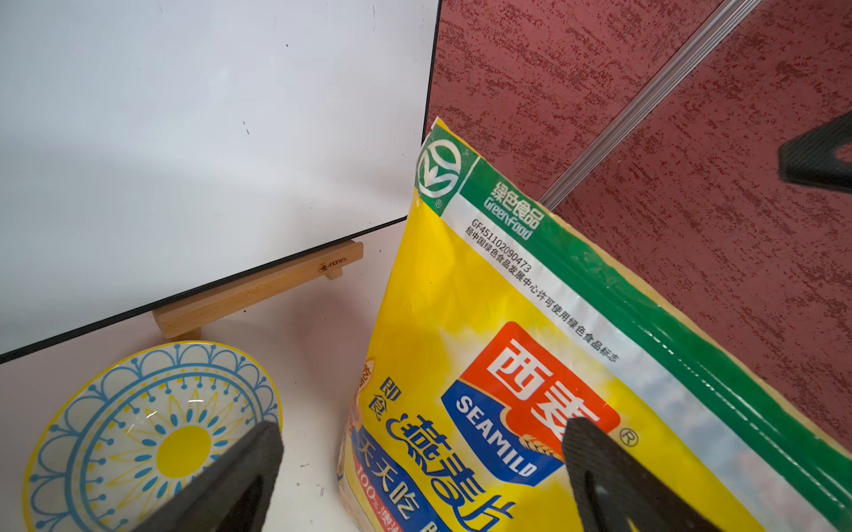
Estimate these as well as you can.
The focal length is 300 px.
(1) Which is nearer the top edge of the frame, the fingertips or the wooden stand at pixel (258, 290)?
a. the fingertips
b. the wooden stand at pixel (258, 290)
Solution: b
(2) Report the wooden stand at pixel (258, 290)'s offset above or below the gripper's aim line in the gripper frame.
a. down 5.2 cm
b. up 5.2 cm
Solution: a
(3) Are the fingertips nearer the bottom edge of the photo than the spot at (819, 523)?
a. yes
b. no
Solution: b
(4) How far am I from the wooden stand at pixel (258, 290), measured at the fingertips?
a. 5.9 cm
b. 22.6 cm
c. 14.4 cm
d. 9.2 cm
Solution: b
